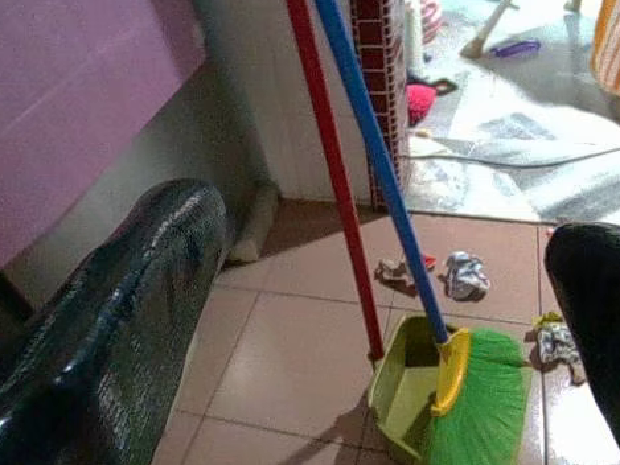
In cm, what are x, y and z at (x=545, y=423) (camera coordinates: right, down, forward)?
(39.9, 32.4, 89.7)

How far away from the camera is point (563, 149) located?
4.504 ft

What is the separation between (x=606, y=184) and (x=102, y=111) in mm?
1129

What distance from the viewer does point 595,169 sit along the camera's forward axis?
4.267ft

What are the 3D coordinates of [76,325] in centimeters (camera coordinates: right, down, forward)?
(-2.7, 1.1, 6.4)

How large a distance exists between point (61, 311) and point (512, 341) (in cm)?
102.7

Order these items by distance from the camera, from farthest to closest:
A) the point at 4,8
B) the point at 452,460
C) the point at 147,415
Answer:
the point at 452,460 > the point at 4,8 > the point at 147,415

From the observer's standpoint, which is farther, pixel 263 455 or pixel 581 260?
pixel 263 455

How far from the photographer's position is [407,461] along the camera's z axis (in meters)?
0.869

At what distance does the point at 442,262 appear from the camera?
1.173m

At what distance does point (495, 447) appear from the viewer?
865 mm

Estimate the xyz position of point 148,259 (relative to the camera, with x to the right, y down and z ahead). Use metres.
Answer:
(-0.022, 0.004, 0.074)

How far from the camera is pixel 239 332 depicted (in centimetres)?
113.6

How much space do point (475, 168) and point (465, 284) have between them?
0.410 meters

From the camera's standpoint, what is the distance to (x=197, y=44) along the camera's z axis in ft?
3.245

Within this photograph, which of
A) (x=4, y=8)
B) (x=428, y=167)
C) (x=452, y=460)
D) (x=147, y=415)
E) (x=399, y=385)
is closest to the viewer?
(x=147, y=415)

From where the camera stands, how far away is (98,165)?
769mm

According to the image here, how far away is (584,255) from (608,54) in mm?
1568

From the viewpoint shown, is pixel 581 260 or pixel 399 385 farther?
pixel 399 385

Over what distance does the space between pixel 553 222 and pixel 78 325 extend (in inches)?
50.34

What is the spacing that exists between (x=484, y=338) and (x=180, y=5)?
2.633 ft

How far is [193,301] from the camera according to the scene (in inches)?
3.57

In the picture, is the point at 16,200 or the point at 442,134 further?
the point at 442,134
